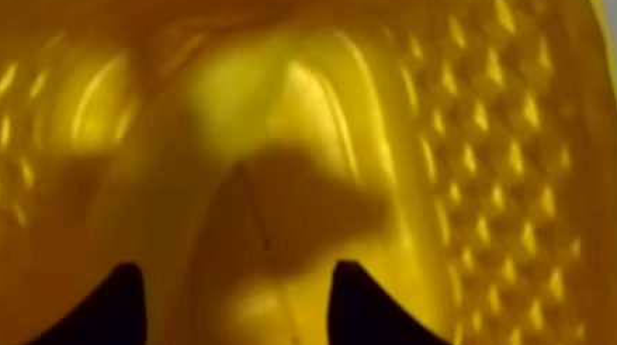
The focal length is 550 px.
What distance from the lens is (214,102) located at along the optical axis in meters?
0.20

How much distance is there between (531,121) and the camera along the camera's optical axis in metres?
0.16

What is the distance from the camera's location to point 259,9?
19.2 centimetres

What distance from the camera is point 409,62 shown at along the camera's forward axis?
0.645 feet

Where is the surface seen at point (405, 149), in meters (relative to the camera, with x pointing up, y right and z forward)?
(0.009, 0.038, 0.212)

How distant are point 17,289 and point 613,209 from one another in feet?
0.55

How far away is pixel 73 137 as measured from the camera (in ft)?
0.59

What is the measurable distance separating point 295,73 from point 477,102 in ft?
0.23

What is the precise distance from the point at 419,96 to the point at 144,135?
4.10 inches

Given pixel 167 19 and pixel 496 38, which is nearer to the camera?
pixel 496 38

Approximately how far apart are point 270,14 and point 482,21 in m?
0.08

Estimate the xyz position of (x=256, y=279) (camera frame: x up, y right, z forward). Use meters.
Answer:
(-0.042, -0.020, 0.214)

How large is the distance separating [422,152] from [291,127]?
0.05m

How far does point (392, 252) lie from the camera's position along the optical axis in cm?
22.3

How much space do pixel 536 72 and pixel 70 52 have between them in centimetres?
14.4

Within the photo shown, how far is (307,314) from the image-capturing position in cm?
21.8

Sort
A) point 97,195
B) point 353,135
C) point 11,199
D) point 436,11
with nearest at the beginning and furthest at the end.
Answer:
point 11,199, point 436,11, point 97,195, point 353,135

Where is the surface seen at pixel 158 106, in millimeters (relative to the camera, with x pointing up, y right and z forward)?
(25, -56, 199)

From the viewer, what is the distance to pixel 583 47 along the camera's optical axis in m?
0.13

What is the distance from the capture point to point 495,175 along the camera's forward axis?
18.2 cm

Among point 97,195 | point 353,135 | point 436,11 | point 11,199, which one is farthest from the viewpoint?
point 353,135

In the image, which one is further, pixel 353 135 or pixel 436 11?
pixel 353 135

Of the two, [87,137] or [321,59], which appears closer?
[87,137]
